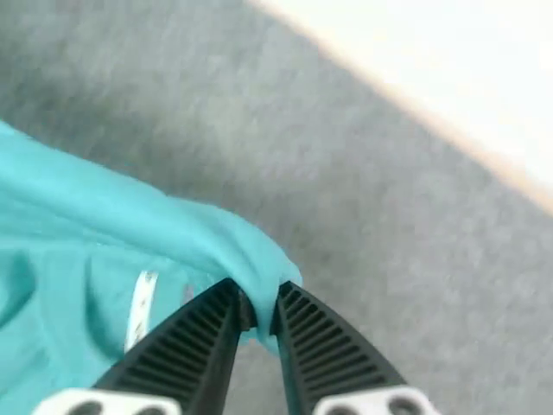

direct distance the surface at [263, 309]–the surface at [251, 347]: 139 mm.
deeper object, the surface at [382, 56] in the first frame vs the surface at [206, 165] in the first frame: The surface at [382, 56] in the first frame.
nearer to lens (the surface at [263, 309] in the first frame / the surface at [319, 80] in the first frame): The surface at [263, 309] in the first frame.
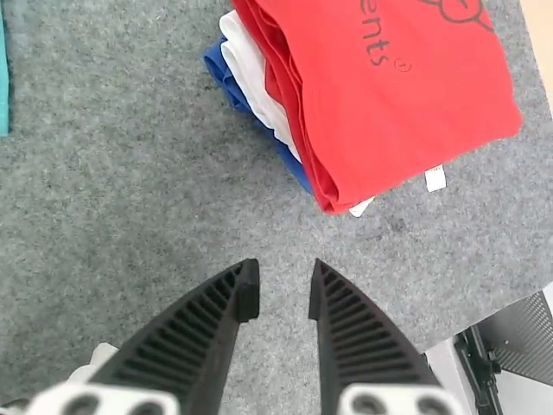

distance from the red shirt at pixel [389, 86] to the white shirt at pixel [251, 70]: 86 mm.
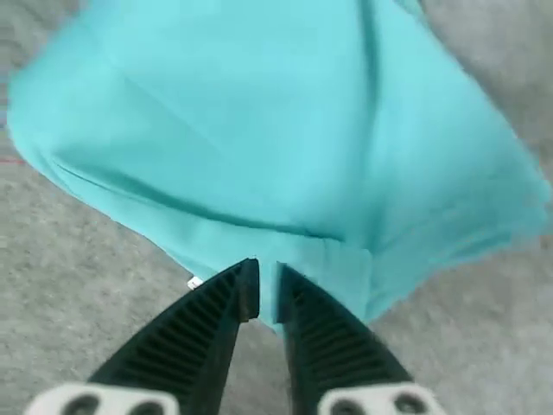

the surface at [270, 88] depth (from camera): 149 mm.
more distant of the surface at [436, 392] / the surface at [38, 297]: The surface at [436, 392].
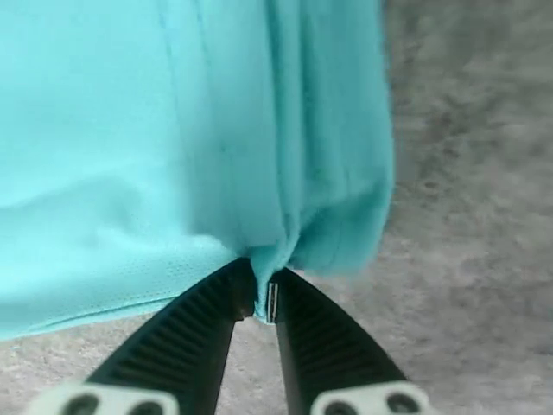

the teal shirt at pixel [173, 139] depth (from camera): 104 mm.
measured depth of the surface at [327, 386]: 81 mm.
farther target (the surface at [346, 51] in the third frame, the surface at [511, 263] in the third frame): The surface at [511, 263] in the third frame.
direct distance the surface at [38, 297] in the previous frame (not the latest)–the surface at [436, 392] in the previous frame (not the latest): 225 mm.
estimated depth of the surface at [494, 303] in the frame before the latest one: 208 mm.
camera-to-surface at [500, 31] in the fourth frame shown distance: 84 mm.
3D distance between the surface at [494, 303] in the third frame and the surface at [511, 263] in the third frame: 24 mm.
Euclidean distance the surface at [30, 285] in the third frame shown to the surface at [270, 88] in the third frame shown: 154 mm.
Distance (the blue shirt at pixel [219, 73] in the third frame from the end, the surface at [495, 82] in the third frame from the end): 179 mm.
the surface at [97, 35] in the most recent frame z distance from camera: 88 mm.
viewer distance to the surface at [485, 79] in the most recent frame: 91 mm.
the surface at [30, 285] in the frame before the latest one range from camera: 193 mm.
